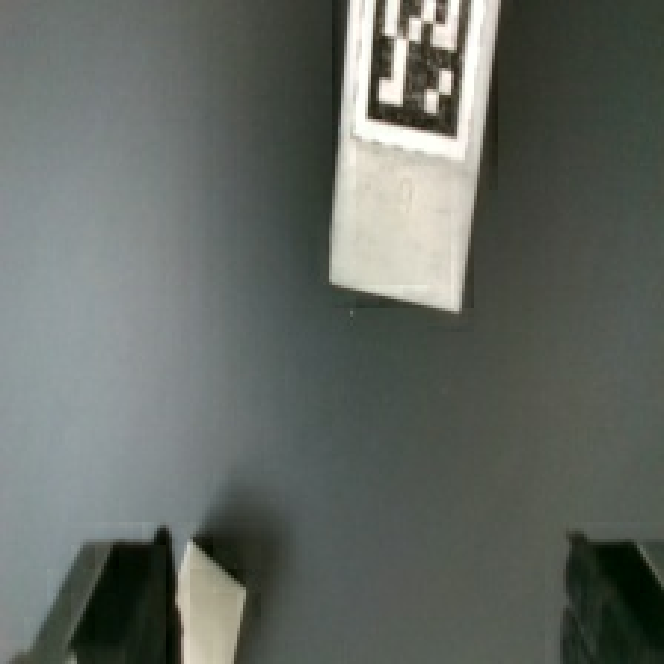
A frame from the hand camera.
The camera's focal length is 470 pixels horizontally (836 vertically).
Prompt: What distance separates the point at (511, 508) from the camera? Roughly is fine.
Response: 0.15 m

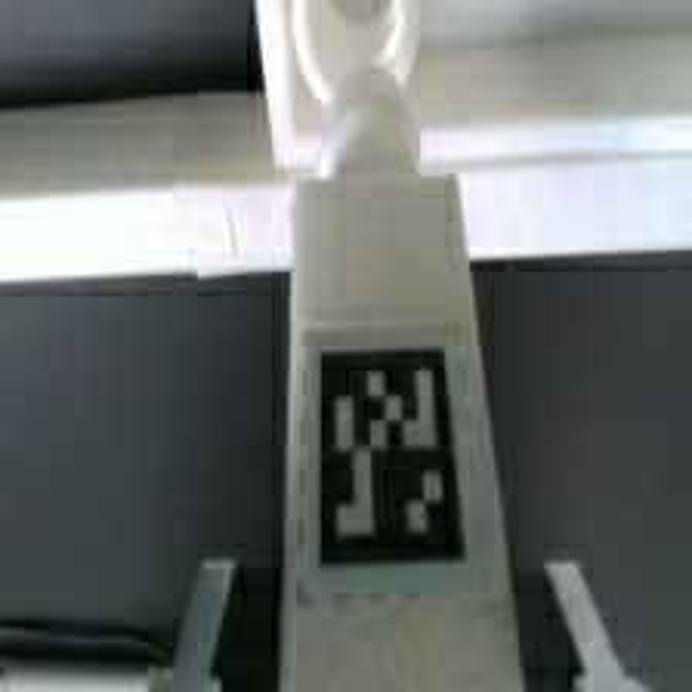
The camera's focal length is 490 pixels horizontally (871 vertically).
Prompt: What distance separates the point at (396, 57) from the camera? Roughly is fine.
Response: 0.13 m

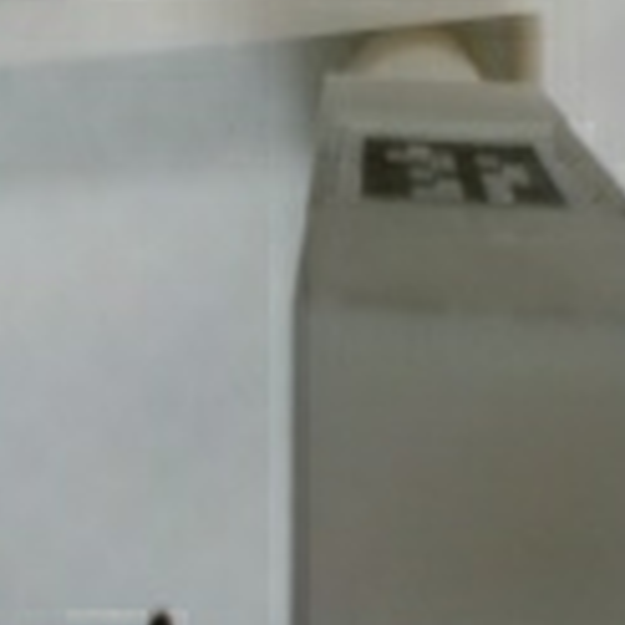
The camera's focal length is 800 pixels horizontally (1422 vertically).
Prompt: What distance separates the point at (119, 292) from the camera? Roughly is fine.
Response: 0.16 m

